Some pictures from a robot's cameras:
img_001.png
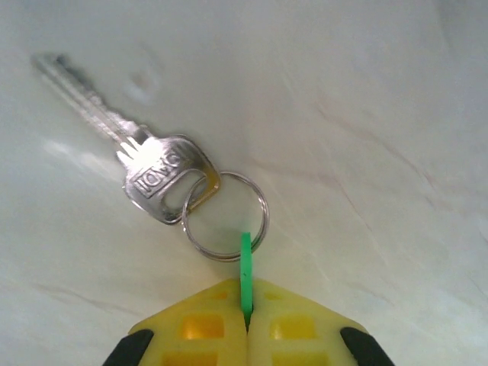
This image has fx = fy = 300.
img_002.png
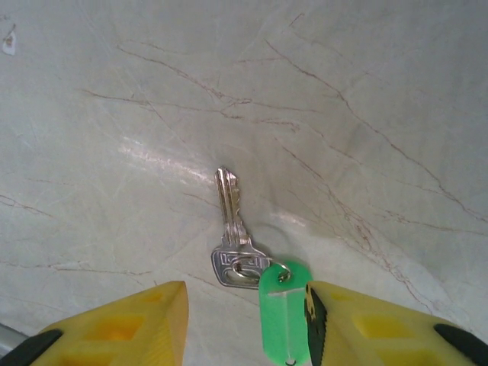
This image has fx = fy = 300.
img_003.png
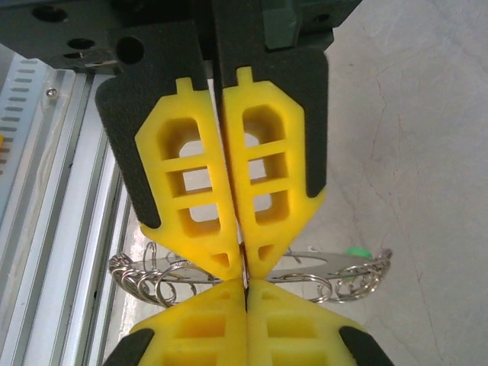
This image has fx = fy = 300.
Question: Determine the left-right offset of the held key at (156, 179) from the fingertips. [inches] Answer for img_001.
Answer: 1.0 in to the left.

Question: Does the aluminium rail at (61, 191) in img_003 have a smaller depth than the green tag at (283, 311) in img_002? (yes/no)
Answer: No.

